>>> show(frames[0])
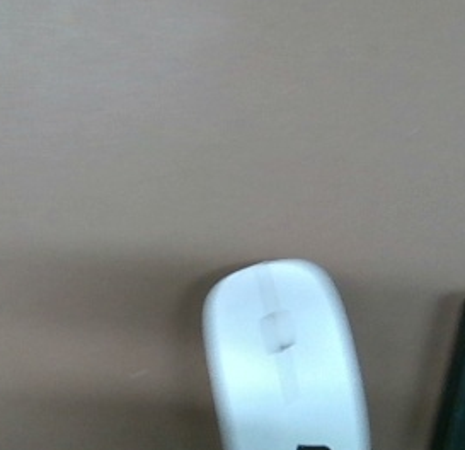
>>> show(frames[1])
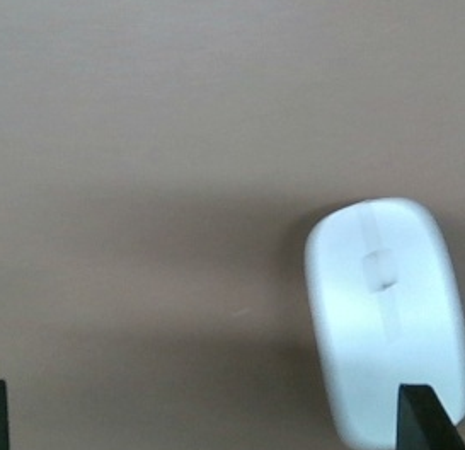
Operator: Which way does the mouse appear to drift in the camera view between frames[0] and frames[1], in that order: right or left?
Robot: right
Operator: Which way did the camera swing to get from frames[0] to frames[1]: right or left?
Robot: left
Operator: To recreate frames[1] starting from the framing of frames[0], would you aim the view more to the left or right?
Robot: left
